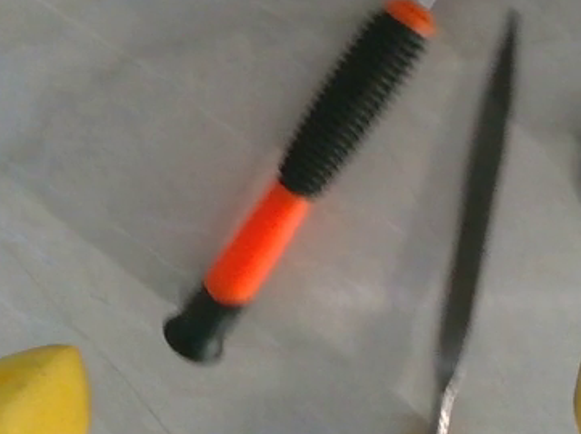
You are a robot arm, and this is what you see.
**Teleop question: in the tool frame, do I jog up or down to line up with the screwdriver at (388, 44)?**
up

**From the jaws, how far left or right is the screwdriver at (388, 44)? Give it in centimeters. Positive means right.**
1.2

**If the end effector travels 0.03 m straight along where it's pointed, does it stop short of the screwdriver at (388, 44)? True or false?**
true

